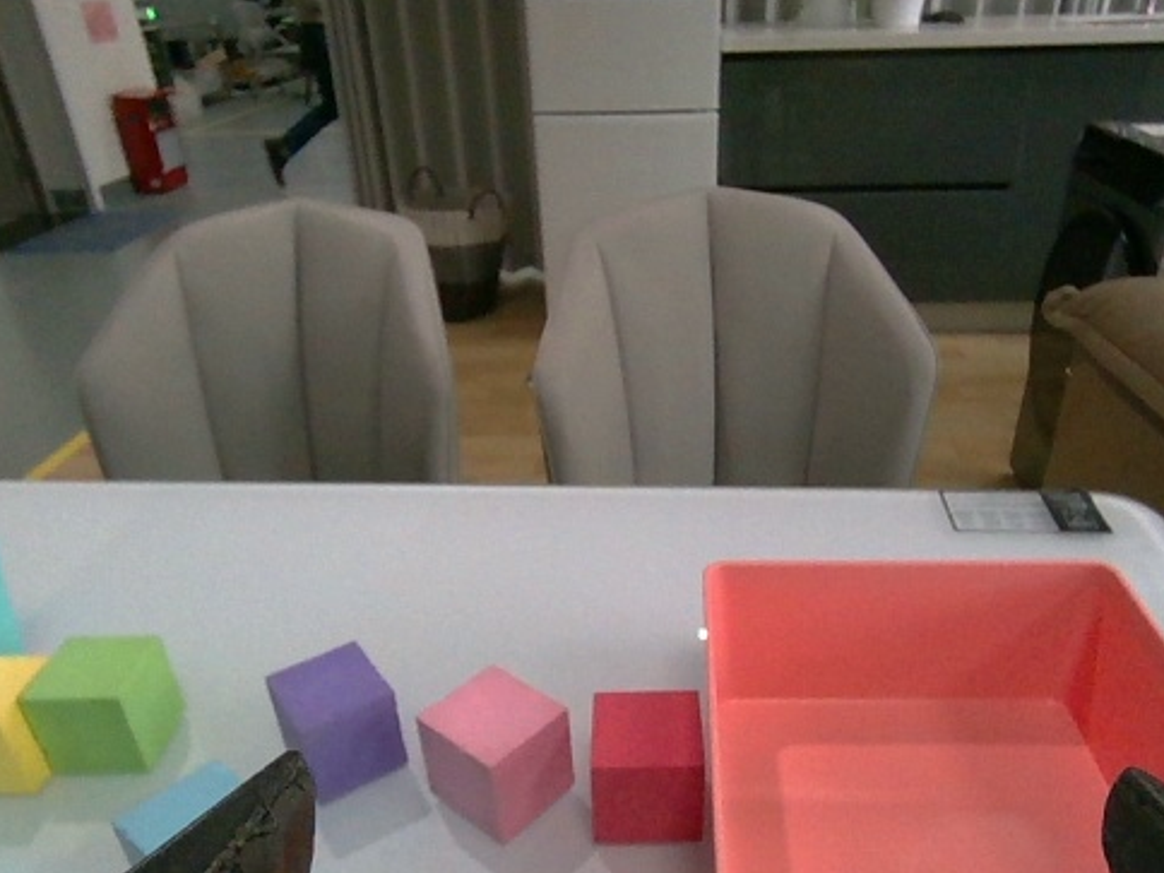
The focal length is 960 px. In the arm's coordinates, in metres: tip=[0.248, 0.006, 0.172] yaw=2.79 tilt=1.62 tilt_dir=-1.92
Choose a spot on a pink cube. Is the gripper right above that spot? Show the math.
Pink cube: at (499, 737)
Where the gripper would land: below the picture
Error right in the picture ≈ -0.088 m
Error up in the picture ≈ 0.346 m
Picture right, in the arm's axes = (cos(yaw), sin(yaw)) = (cos(2.79), sin(2.79)) = (-0.939, 0.344)
Picture up, in the arm's axes = (-sin(yaw), cos(yaw)) = (-0.344, -0.939)
Move = error right × picture right + error up × picture up = -0.088 × (-0.939, 0.344) + 0.346 × (-0.344, -0.939) = (-0.036, -0.355) m
Target = tip + move = (0.248, 0.006) + (-0.036, -0.355) = (0.212, -0.349) m
Length of the move = √((-0.036)² + (-0.355)²) = 0.357 m
Lined up (within 0.02 m)? 0.357 ≥ 0.02, so no
